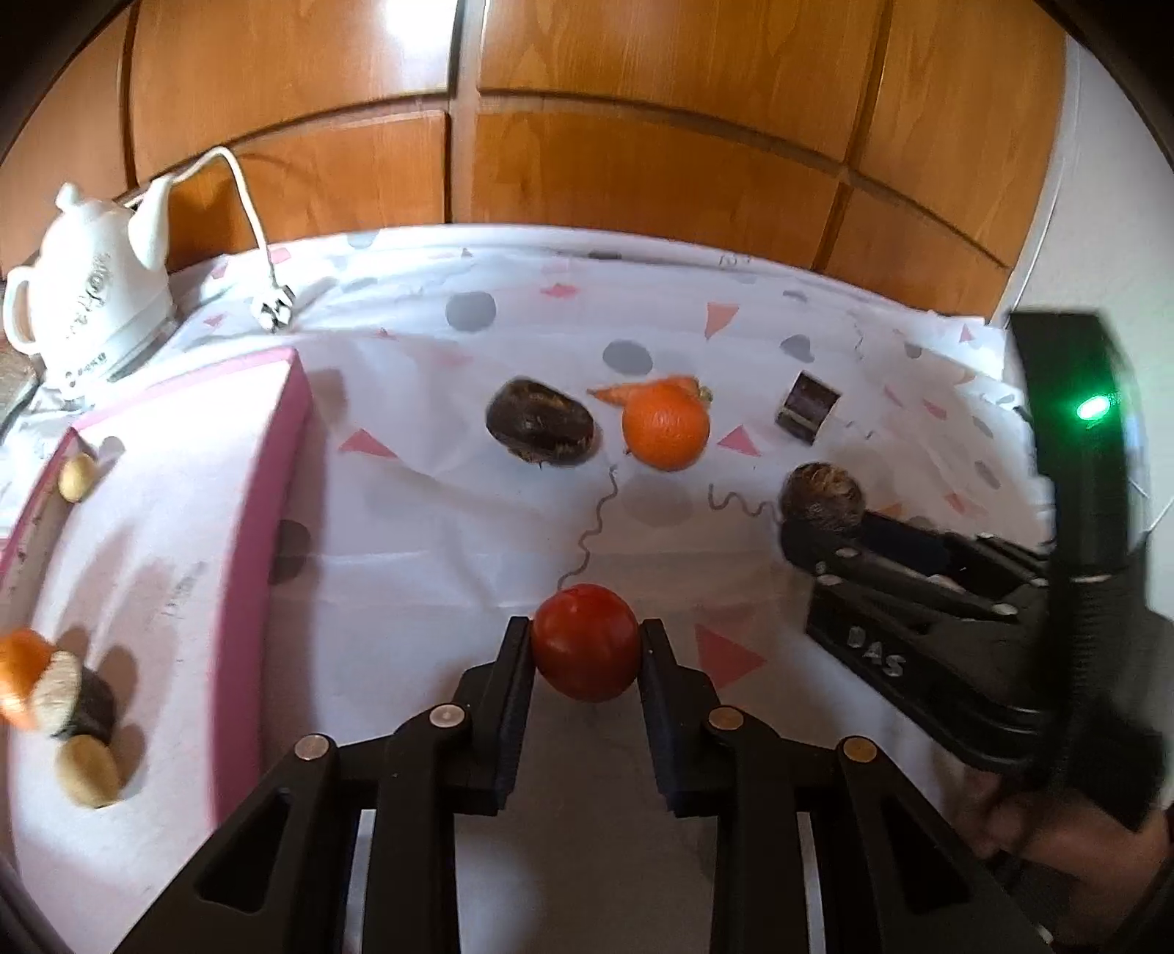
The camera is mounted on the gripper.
The real width of the orange at (666, 422) is roughly 3.9 centimetres.
The vector from the red tomato at (585, 634) to the orange at (666, 422) has a length of 10.7 centimetres.
Looking at the orange at (666, 422) and the red tomato, the camera sits closer to the red tomato.
Edge to edge, the red tomato spans 2.7 centimetres.
